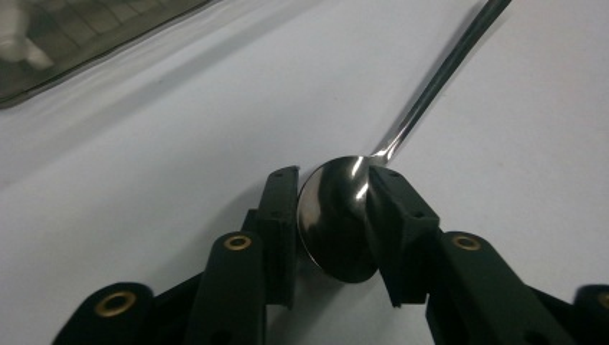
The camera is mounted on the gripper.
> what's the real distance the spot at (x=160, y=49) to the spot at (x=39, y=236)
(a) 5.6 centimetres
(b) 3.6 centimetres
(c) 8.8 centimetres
c
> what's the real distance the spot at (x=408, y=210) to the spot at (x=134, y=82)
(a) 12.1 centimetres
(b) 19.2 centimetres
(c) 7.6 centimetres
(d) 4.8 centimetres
a
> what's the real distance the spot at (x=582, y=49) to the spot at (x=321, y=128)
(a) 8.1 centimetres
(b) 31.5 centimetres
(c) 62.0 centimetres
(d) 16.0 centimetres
d
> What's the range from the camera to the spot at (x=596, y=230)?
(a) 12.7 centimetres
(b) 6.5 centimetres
a
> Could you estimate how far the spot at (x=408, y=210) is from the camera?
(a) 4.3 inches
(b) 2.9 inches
b
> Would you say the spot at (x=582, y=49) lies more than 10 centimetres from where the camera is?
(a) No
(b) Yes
b
